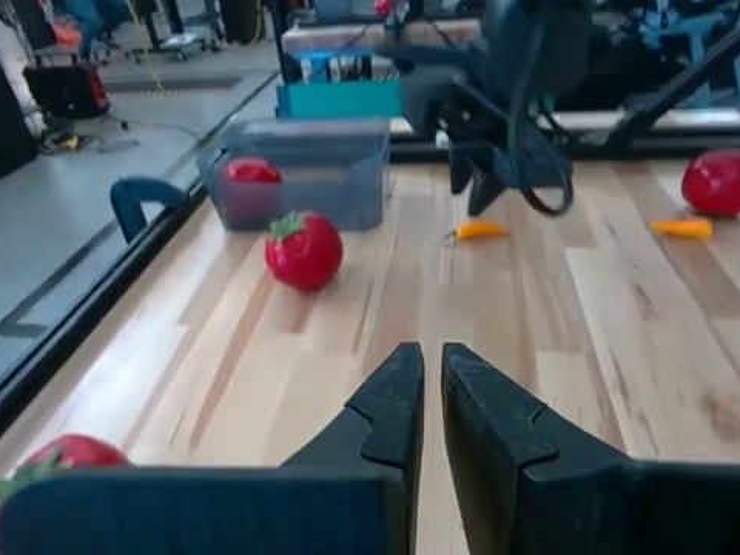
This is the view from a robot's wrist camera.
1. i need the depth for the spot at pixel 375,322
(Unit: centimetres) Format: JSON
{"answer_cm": 40.8}
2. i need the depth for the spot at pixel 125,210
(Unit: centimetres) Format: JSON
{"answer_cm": 59.7}
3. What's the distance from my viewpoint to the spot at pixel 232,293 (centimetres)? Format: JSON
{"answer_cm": 45.8}
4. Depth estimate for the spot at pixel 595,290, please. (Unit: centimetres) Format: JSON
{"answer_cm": 41.4}
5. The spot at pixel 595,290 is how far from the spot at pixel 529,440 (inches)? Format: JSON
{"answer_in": 15.4}
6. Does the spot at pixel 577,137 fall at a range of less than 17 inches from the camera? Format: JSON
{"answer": false}
